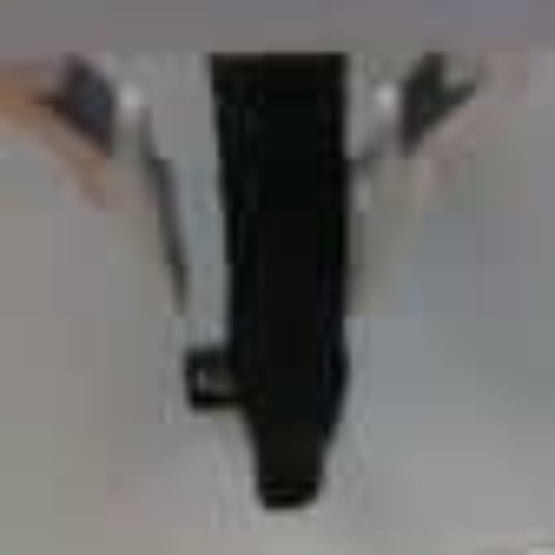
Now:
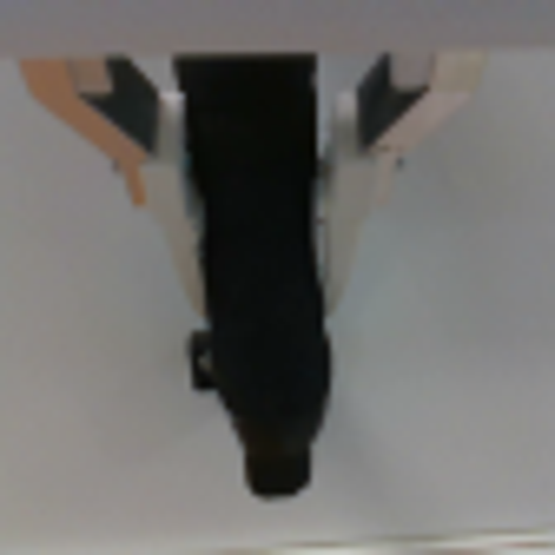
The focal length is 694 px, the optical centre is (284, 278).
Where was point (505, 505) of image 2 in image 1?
[354, 539]
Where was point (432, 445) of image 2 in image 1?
hidden
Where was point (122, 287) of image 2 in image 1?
out of view
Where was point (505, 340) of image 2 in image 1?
hidden
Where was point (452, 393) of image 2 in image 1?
hidden
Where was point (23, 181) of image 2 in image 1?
out of view
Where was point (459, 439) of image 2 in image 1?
hidden
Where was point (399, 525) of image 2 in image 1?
out of view
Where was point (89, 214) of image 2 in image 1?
out of view
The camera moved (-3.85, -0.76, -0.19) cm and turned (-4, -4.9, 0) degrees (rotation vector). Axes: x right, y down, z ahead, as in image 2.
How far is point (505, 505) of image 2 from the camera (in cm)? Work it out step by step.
Match in image 1: (354, 539)
Lens distortion: small
Without the rotation = (354, 539) rotated by (4, 4.9, 0) degrees = (412, 488)
Shift in x = 412 − 505 = -93 px
Pixels from centre = 412 − 284 = 128 px
Depth = (focal length × move right − pixels from centre × move ahead) ÷ shift = (694 × (-3.85) − 128 × (-0.19)) ÷ (-93) = (-2671.9 − (-24.32)) ÷ (-93) = -2647.58 ÷ (-93) = 28.5 cm
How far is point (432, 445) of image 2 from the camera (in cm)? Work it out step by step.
Match in image 1: hidden, so can't triangulate
Depth ≈ 27.7 cm
